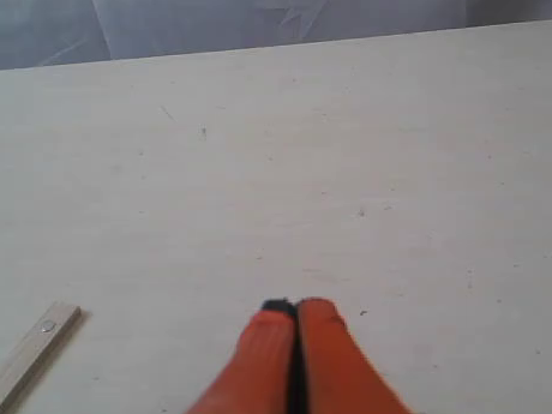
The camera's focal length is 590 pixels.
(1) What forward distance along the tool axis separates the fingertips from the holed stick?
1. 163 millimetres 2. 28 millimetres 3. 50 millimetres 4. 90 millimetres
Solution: 1.
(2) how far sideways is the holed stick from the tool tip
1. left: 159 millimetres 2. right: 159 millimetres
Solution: 1.
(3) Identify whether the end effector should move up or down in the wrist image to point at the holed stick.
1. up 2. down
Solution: 2.
